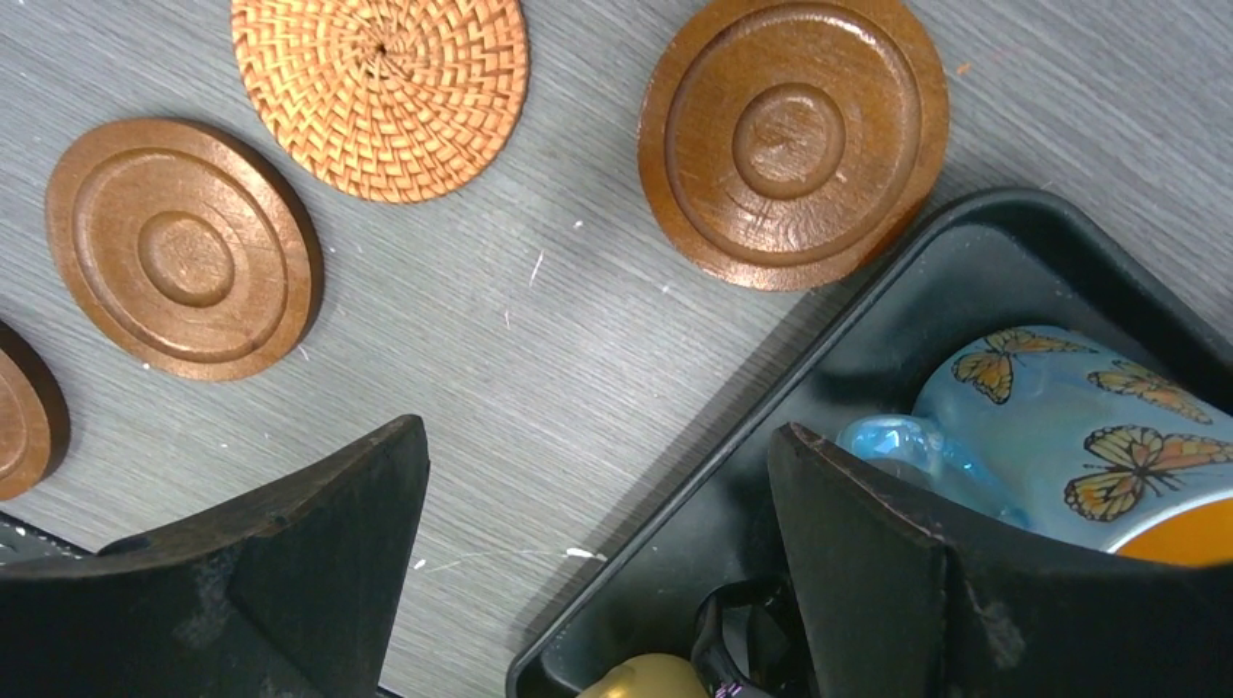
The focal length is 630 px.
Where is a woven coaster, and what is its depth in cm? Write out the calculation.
Pixel: (383, 79)
Endpoints: (253, 101), (522, 101)
Size in the image = 522 - 253 = 269 px
Real size ≈ 10.2 cm
Depth = focal length * real size / size in the image = 630 * 10.2 / 269 = 23.9 cm
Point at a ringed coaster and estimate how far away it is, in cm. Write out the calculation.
Pixel: (794, 130)
Endpoints: (639, 145), (945, 145)
Size in the image = 945 - 639 = 306 px
Real size ≈ 10.9 cm
Depth = focal length * real size / size in the image = 630 * 10.9 / 306 = 22.4 cm
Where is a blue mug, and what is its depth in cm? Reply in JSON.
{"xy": [1050, 435], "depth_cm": 19.2}
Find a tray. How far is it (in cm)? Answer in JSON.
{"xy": [1008, 262], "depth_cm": 24.5}
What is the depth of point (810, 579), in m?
0.119
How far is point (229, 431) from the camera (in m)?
0.299
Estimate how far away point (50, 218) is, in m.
0.251
